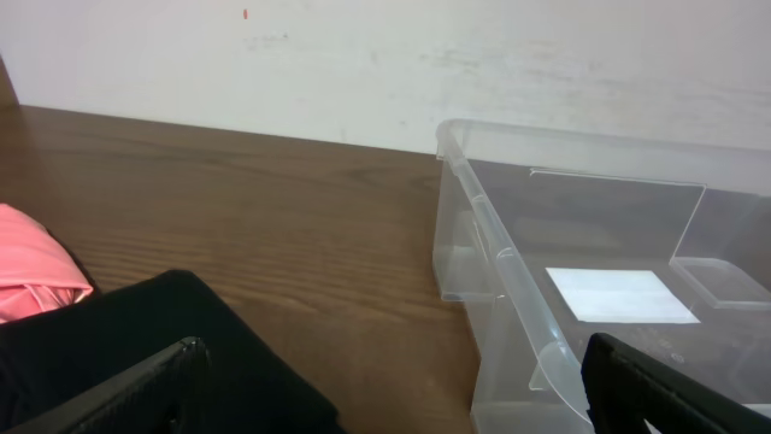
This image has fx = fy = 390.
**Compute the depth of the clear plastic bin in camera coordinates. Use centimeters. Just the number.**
37.8

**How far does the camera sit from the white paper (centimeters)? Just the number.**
36.5

